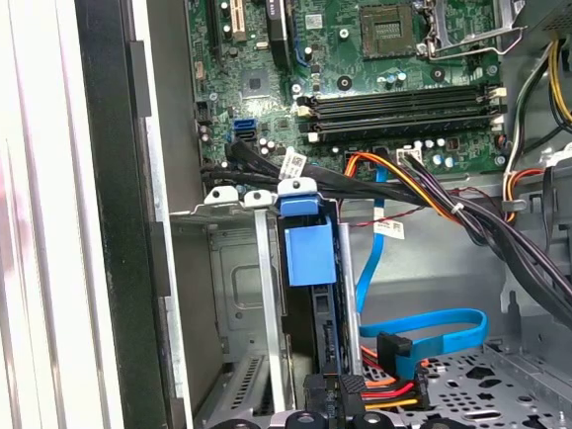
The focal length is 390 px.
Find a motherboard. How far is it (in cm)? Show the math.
Position in the image: (330, 79)
Opposite edges: (194, 86), (499, 86)
Size in the image = 499 - 194 = 305 px
Actual size: about 23.9 cm
Distance from the camera = focal length * actual size / size in the image = 390 * 23.9 / 305 = 30.6 cm
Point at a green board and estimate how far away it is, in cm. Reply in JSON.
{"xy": [321, 19], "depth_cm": 31.2}
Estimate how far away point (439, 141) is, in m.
0.302
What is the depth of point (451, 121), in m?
0.287
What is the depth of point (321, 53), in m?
0.313
